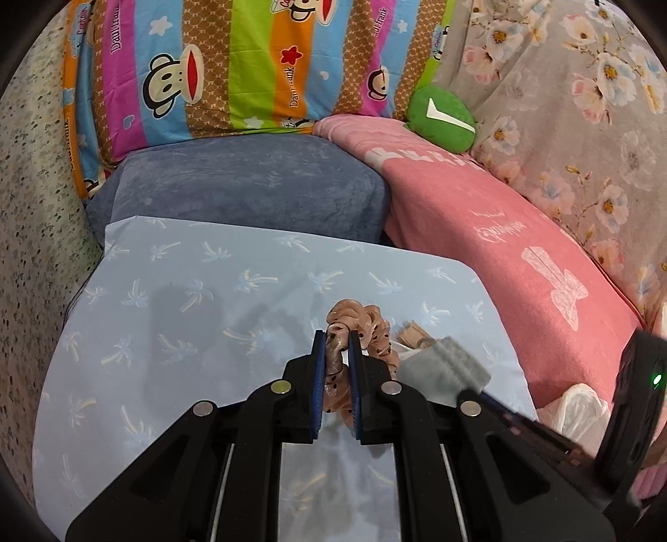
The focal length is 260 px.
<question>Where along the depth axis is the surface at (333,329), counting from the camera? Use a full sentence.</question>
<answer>From the lens, the surface at (333,329) is about 12.3 centimeters away.</answer>
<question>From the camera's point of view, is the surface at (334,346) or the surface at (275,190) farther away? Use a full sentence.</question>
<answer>Ranking the surface at (275,190) and the surface at (334,346) by depth, the farther comes out as the surface at (275,190).</answer>
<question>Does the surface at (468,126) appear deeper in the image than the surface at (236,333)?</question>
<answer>Yes.</answer>
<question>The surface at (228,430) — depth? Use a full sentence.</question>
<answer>The camera is separated from the surface at (228,430) by 6.3 centimeters.</answer>
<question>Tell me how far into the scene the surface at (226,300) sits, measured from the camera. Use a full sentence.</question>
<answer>Measured from the camera, the surface at (226,300) is 28.9 centimeters away.</answer>
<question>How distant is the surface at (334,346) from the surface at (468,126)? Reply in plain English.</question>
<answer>Straight-line distance, the surface at (468,126) to the surface at (334,346): 125.1 centimeters.</answer>
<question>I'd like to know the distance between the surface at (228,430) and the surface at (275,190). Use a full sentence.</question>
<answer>The Euclidean distance from the surface at (228,430) to the surface at (275,190) measures 52.8 centimeters.</answer>
